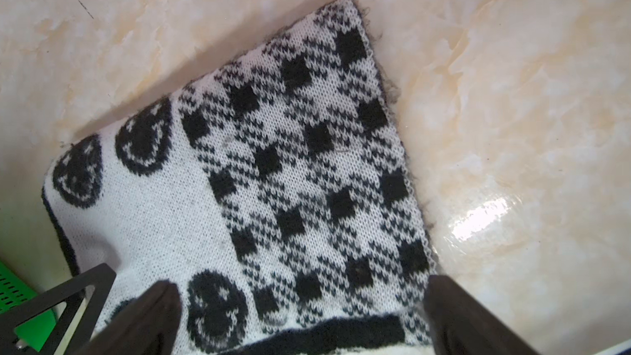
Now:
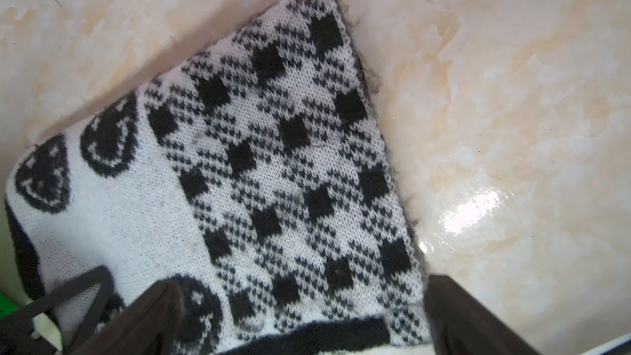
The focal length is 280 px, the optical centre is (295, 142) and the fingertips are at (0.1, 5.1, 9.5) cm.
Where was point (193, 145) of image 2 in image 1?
[223, 148]
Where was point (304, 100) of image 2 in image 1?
[328, 107]
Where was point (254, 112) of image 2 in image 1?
[281, 118]
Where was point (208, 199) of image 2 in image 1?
[236, 199]
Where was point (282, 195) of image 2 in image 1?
[305, 197]
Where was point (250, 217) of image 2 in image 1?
[275, 217]
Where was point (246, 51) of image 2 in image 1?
[275, 62]
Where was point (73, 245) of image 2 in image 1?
[105, 239]
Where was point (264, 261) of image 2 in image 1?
[288, 260]
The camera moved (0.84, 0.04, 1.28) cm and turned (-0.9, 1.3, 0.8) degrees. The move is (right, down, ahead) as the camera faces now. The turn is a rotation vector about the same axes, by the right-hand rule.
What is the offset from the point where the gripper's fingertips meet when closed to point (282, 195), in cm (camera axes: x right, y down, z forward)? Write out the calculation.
In image 1: (305, 197)
Lens distortion: small, but non-square pixels can throw off triangulation
Depth: about 19.2 cm
Right of the camera: about -0.9 cm
Down from the camera: about 3.4 cm
From the fingertips = (right, down, depth) - fingertips = (-0.9, 3.4, 19.2) - (0.1, 5.1, 9.5) = (-1.0, -1.7, 9.7) cm
Between the fingers? no
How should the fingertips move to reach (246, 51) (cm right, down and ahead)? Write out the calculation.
In image 1: (275, 62)
Lens distortion: small, but non-square pixels can throw off triangulation
Depth: about 18.2 cm
Right of the camera: about -3.2 cm
Down from the camera: about -5.5 cm
From the fingertips = (right, down, depth) - fingertips = (-3.2, -5.5, 18.2) - (0.1, 5.1, 9.5) = (-3.3, -10.6, 8.7) cm
Between the fingers? no
